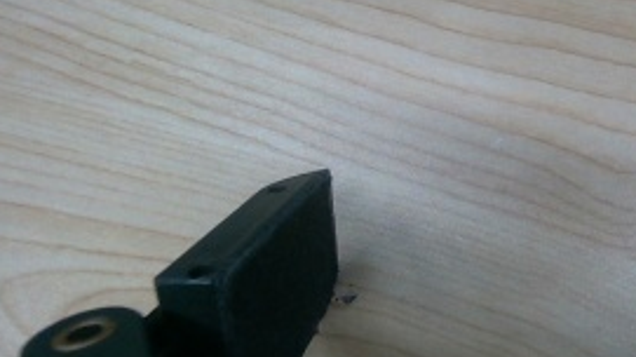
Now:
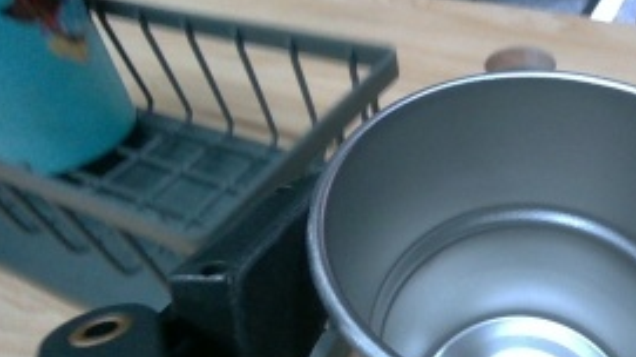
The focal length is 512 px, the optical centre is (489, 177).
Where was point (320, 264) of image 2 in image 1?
moved
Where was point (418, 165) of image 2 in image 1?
out of view
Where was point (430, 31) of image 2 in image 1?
out of view
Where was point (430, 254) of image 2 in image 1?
out of view
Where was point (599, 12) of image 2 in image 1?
out of view
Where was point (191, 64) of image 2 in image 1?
out of view
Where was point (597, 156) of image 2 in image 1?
out of view
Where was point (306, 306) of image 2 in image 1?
on the gripper
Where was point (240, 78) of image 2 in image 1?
out of view
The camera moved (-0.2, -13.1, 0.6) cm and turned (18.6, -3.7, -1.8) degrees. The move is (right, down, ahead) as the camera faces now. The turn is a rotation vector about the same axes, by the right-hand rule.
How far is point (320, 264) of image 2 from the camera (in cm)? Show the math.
Match in image 1: it moved, so can't triangulate
Estimated depth ≈ 7.0 cm
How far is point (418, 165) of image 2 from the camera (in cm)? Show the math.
Match in image 1: out of view, so can't triangulate
Estimated depth ≈ 10.4 cm
